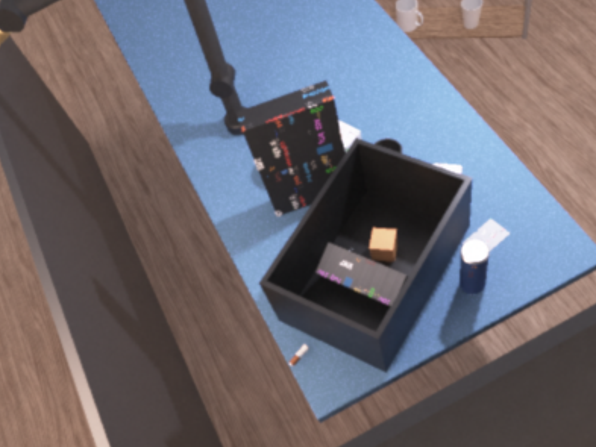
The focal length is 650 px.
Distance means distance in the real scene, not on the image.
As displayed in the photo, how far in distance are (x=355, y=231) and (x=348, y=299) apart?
170 mm

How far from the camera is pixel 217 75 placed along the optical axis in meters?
1.55

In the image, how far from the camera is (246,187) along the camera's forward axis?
5.257 feet

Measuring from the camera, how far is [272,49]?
184.5cm

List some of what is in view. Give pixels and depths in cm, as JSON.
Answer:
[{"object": "can", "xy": [473, 267], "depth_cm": 123.2}, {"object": "cube", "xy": [384, 244], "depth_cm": 137.4}, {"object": "box", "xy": [294, 144], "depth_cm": 136.4}]

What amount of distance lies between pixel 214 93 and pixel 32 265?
1298 millimetres

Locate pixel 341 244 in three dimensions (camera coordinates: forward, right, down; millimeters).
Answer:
(1454, 98, 49)

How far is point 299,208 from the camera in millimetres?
1532

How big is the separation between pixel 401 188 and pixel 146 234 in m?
1.30

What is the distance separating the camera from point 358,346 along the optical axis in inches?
48.29

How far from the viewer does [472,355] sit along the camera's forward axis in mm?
1949

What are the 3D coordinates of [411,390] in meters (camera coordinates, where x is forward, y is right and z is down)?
(1.926, 0.345, 0.505)

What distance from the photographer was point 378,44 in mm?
1773

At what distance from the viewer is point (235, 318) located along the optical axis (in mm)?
2186

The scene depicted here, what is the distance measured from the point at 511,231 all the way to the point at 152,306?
1196 millimetres
